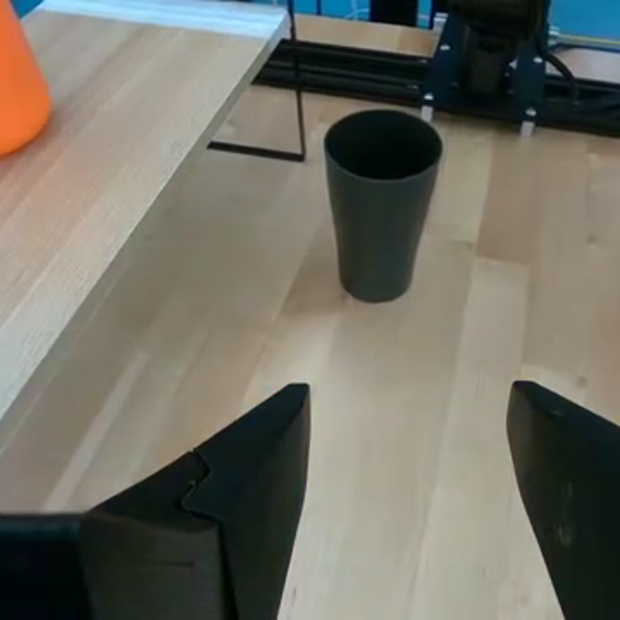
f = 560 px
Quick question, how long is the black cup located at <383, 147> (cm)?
14.2

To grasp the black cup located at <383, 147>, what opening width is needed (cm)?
6.5

